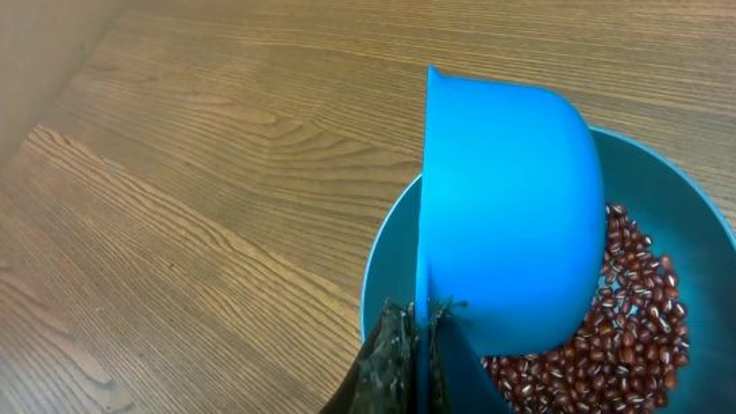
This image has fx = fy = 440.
Question: Is the horizontal gap from the bowl at (x=673, y=210) to the left edge bigger than half the image width?
Answer: yes

Question: Imagine wiping the image blank with a sideways stroke beginning at the left border. Does the bowl at (x=673, y=210) vanish ahead of the centre point?
Answer: no

